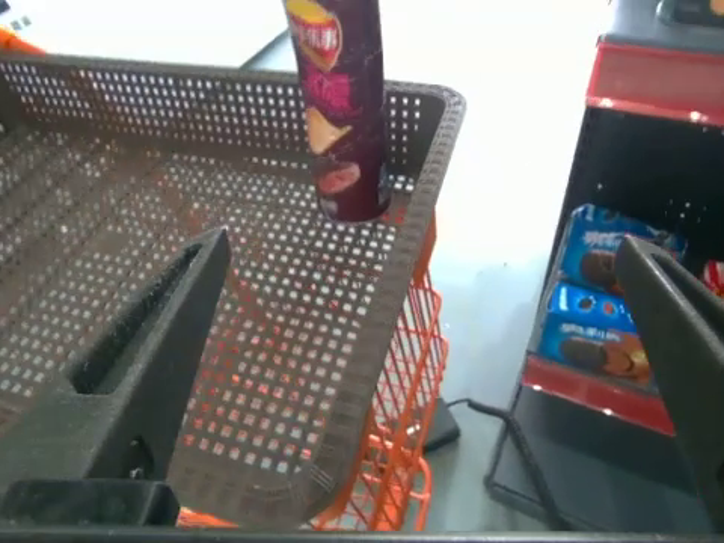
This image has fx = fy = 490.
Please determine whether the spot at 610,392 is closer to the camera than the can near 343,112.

Nope

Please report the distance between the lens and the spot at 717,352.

The depth is 86 mm.

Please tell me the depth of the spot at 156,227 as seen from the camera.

Roughly 458 mm.

